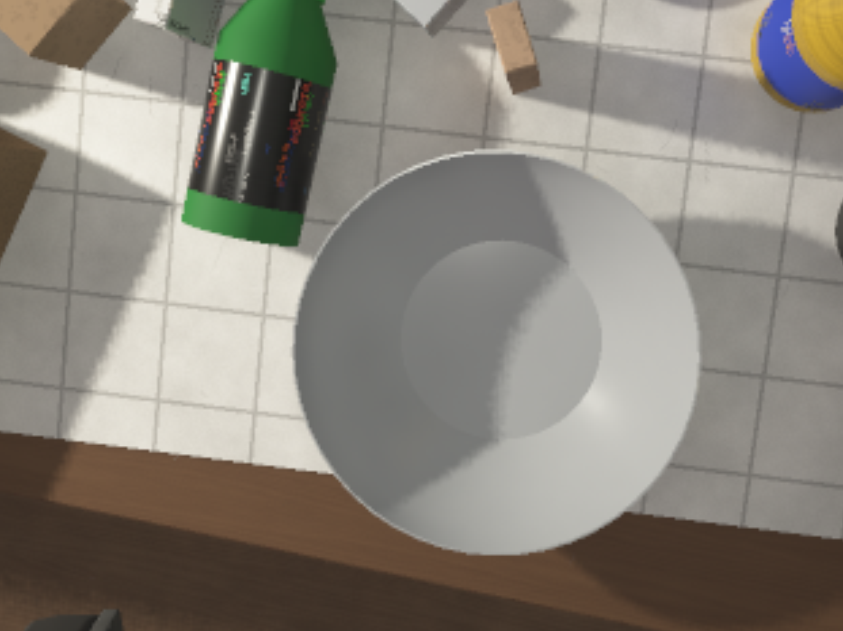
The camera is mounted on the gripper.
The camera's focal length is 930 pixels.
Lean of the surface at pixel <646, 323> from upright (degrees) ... 43
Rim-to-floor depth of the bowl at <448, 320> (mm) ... 45
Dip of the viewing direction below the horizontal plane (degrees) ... 79
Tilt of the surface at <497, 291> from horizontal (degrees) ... 0
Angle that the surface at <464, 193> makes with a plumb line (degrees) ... 42
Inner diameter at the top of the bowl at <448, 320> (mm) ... 169
